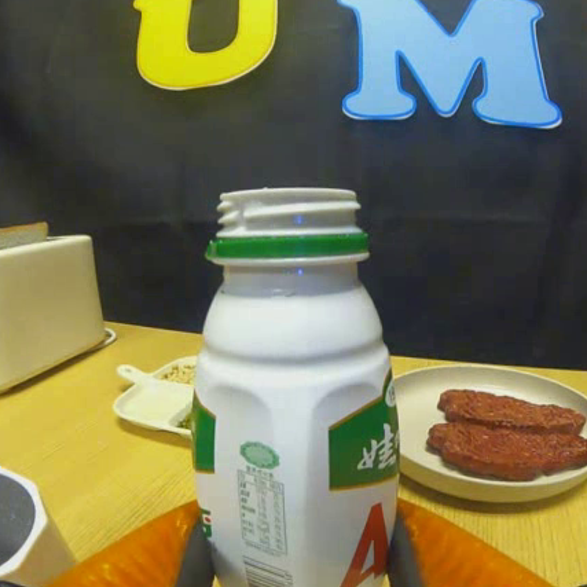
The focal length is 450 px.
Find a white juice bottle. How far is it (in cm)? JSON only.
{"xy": [296, 421], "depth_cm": 9.0}
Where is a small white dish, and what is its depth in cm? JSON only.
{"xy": [158, 400], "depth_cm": 42.8}
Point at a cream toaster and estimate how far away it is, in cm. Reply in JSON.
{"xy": [14, 309], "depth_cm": 46.9}
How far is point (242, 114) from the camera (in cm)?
70.3
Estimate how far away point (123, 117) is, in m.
0.764
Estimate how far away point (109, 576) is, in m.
0.085
